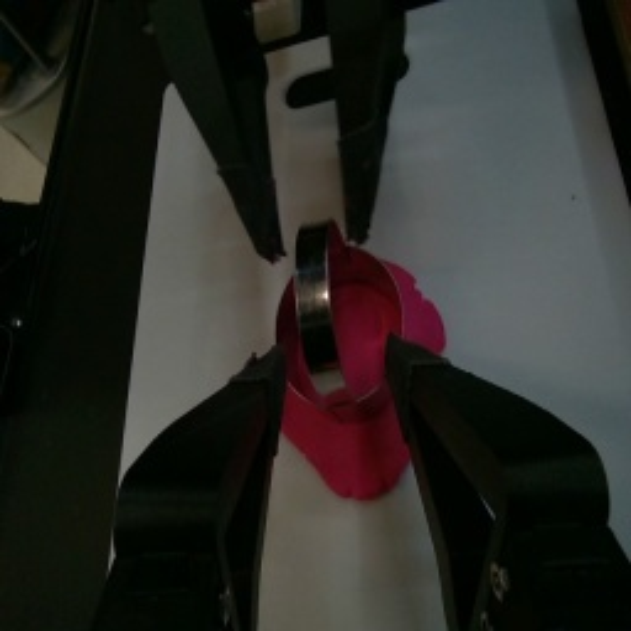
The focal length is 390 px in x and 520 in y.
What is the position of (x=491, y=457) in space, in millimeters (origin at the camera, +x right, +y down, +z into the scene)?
(34, 20, 74)

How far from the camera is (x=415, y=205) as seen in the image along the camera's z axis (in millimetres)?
208

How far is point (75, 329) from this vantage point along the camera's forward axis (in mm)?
248

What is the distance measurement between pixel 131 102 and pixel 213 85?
0.21 meters

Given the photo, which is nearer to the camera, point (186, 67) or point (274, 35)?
point (186, 67)

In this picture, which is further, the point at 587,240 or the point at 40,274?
the point at 40,274

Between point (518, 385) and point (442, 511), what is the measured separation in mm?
86

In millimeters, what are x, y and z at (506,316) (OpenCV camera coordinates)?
(90, 0, 179)

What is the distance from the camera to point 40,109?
782 mm

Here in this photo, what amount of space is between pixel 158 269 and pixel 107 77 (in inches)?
6.29

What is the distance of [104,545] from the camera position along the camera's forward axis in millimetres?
201

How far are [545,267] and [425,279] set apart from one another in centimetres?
5.5

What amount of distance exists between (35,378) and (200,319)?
11.8cm

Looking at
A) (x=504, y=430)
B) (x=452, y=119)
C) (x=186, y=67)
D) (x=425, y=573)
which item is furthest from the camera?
(x=452, y=119)

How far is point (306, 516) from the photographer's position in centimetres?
17.8

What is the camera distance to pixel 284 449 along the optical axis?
0.621 feet

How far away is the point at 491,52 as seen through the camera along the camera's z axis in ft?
0.73

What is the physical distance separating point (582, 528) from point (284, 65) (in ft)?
0.84

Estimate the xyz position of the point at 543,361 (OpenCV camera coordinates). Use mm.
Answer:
(102, 15, 170)

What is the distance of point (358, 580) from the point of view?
0.542 ft

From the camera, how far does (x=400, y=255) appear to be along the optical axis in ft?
0.66

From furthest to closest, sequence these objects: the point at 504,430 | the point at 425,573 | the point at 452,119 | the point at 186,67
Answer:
the point at 452,119, the point at 425,573, the point at 186,67, the point at 504,430

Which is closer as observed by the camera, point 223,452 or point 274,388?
point 223,452
